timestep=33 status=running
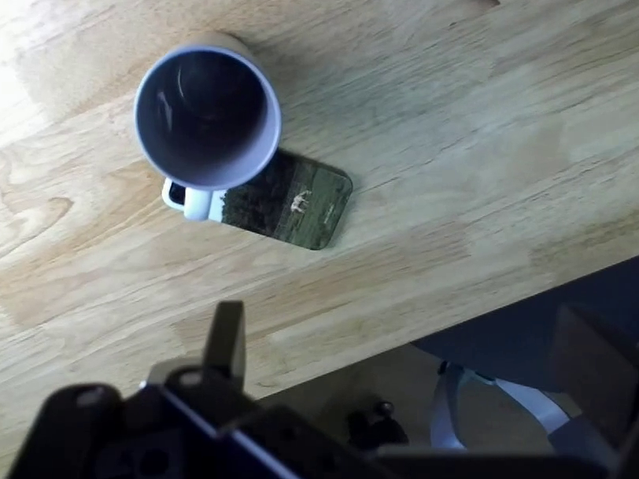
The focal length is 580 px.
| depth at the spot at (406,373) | 162.0 cm |
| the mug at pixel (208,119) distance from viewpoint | 44.8 cm |
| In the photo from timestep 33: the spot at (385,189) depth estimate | 50.3 cm |
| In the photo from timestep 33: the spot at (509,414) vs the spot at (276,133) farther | the spot at (509,414) |
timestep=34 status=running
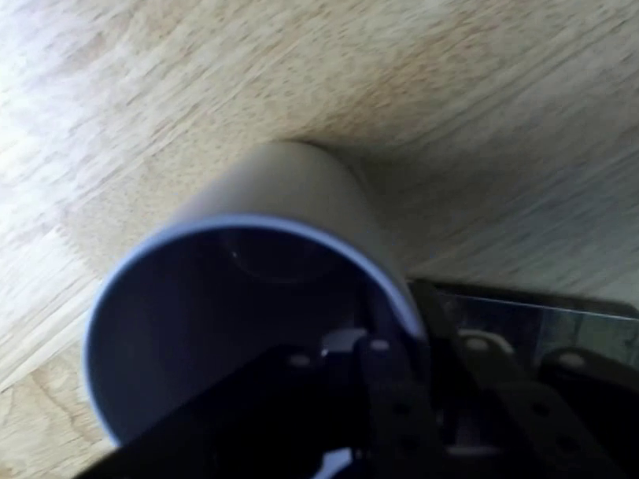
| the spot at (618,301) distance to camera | 27.0 cm |
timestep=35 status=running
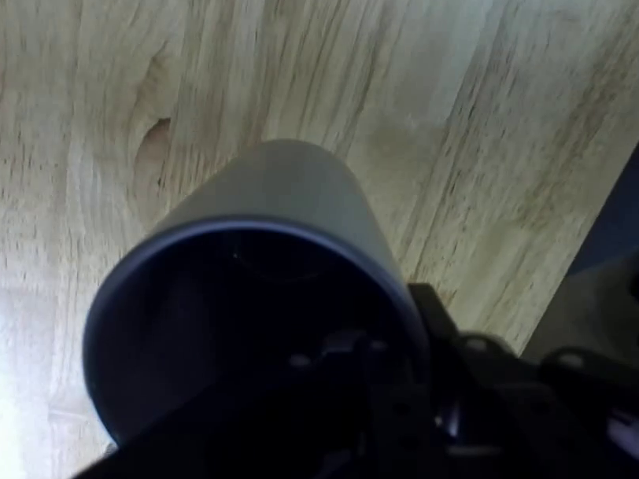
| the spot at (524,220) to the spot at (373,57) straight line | 14.9 cm |
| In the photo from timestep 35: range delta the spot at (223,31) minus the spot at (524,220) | -8.1 cm |
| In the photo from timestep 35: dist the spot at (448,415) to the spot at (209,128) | 23.2 cm |
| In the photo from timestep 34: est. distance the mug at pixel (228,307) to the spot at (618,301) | 17.8 cm |
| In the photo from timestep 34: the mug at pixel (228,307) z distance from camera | 22.4 cm |
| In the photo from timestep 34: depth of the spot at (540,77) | 23.7 cm |
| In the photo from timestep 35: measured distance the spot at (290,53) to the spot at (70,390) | 26.7 cm |
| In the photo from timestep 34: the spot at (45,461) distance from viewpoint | 30.4 cm |
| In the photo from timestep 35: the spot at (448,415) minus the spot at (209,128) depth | -18.7 cm |
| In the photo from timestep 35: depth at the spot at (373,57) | 31.9 cm |
